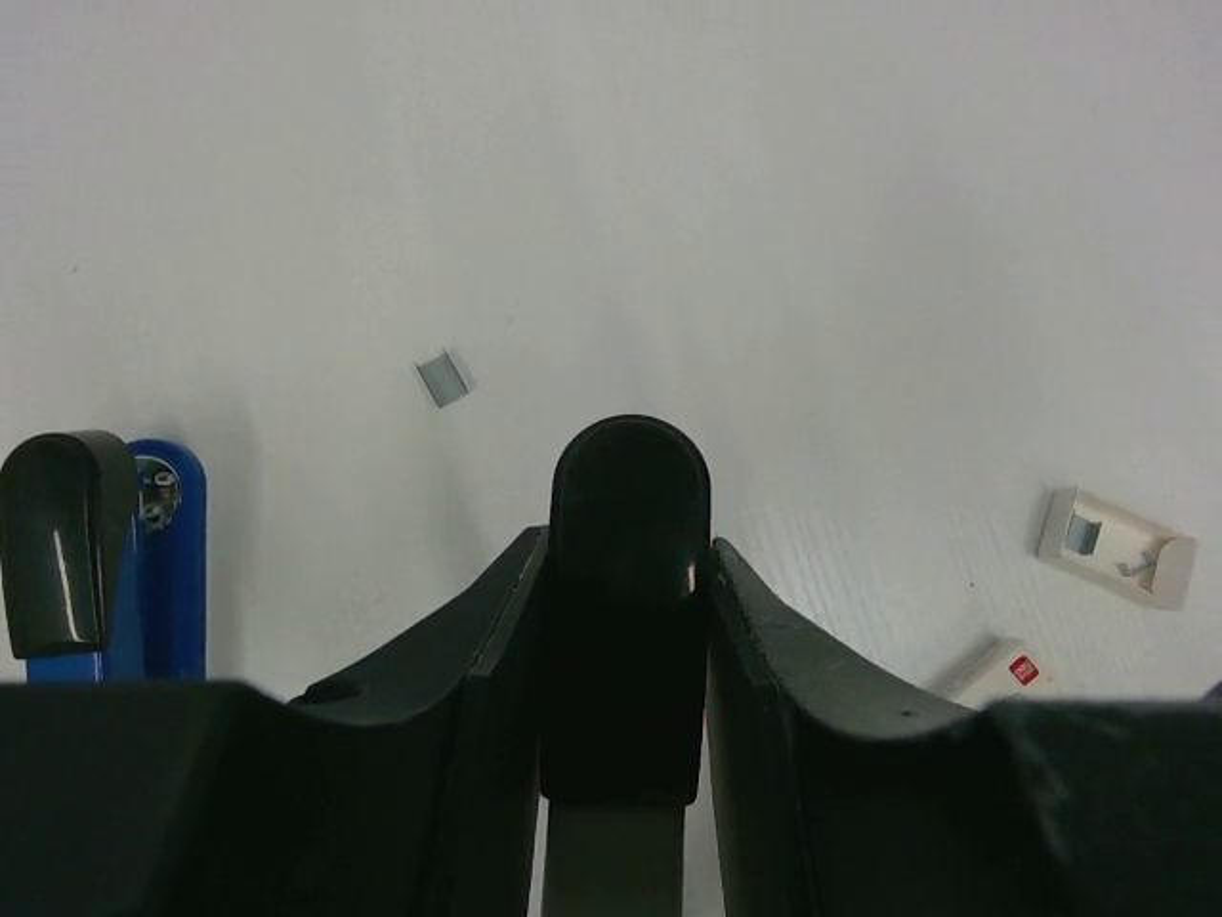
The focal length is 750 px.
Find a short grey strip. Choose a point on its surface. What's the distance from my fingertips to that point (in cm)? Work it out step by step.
Where the fingertips would meet: at (625, 556), depth ≈ 14.9 cm
Short grey strip: at (442, 375), depth ≈ 28.6 cm
Forward = object depth − fingertip depth = 28.6 − 14.9 = 13.7 cm
Right of the fingertips ≈ -6.9 cm
Down from the fingertips ≈ -5.1 cm
Distance = √(forward² + right² + down²) = √(13.7² + (-6.9)² + (-5.1)²) = 16.2 cm
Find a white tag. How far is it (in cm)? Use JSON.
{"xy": [997, 669], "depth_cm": 27.2}
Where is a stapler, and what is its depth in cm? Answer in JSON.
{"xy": [631, 480], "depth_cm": 12.5}
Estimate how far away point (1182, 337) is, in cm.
32.1
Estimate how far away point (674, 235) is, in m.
0.31
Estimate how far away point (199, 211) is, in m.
0.29
